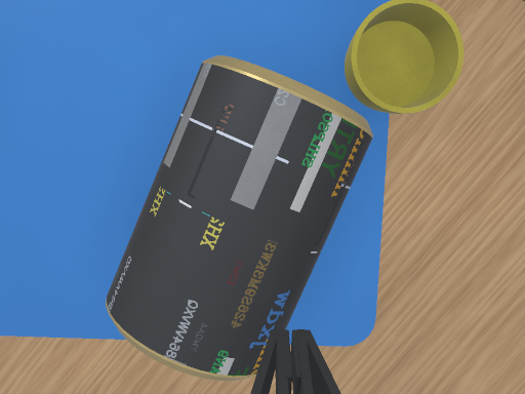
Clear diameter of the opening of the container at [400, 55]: 43 mm
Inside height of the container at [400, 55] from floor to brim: 23 mm
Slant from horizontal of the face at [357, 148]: 54 degrees
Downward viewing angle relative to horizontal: 83 degrees
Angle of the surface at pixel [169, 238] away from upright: 58 degrees
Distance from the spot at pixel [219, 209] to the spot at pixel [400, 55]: 122 mm
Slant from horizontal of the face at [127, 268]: 58 degrees
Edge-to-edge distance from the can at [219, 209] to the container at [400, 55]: 11 mm
